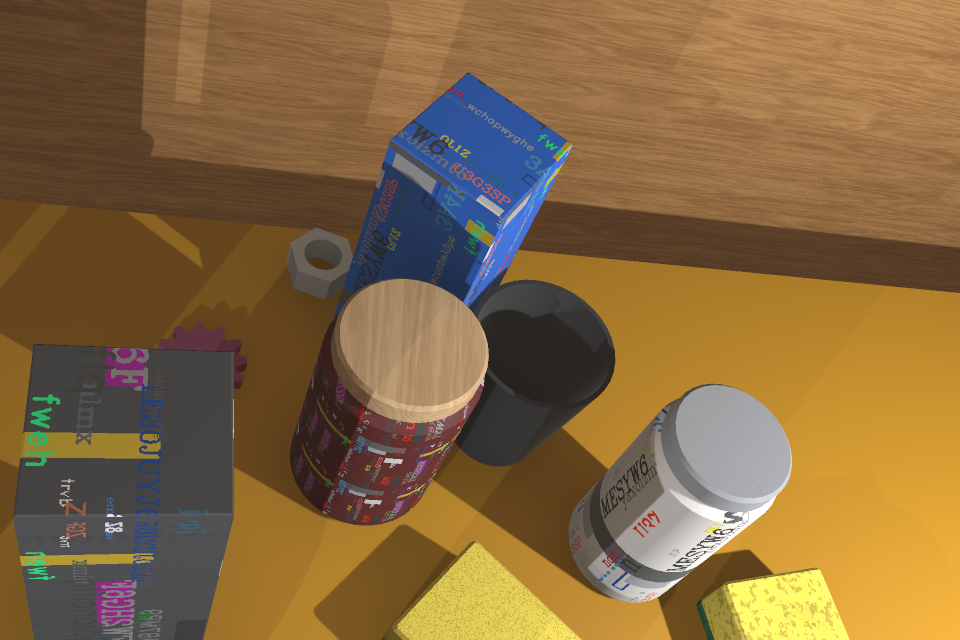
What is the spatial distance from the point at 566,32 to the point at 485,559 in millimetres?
427

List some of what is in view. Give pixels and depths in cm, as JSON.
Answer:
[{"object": "cup", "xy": [538, 365], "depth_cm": 65.3}, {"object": "jar", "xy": [680, 492], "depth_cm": 52.0}]

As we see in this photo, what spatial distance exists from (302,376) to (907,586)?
42.2 centimetres

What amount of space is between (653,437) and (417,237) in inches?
6.36

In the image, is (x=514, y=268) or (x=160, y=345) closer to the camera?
(x=160, y=345)

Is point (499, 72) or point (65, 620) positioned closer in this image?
point (65, 620)

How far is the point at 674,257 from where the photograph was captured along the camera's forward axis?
107.1 centimetres

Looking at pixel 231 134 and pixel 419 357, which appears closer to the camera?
pixel 419 357

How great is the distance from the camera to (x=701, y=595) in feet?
2.09

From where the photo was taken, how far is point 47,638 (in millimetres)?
445

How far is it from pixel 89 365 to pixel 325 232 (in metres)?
0.32

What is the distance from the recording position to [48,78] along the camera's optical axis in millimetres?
785

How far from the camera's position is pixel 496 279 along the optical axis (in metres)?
0.62

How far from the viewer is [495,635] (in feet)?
1.81

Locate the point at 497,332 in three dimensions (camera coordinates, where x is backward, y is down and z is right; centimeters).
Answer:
(-63.3, 0.8, 1.1)

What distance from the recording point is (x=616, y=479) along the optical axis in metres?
0.57

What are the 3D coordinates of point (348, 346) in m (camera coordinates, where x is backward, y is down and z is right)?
(-0.498, 0.013, -0.063)

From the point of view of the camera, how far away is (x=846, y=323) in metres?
0.81
